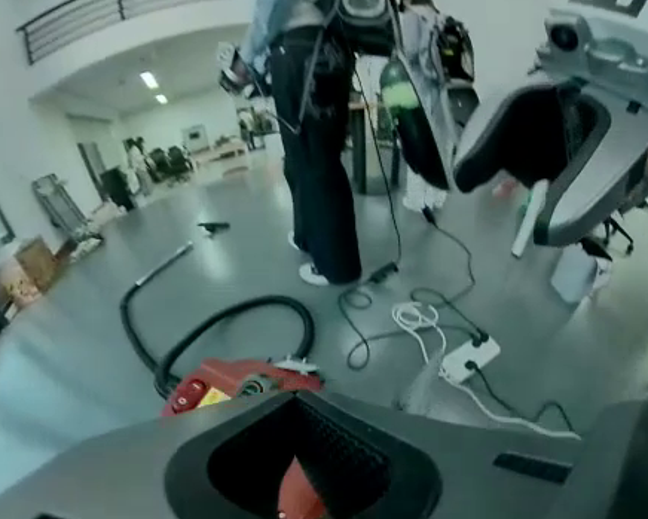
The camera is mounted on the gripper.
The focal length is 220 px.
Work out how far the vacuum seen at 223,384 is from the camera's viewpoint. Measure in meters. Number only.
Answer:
0.27
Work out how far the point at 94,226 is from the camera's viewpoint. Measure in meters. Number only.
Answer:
2.03
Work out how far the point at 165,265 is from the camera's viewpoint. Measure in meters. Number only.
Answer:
1.26
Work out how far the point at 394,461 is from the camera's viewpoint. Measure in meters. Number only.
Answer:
0.05
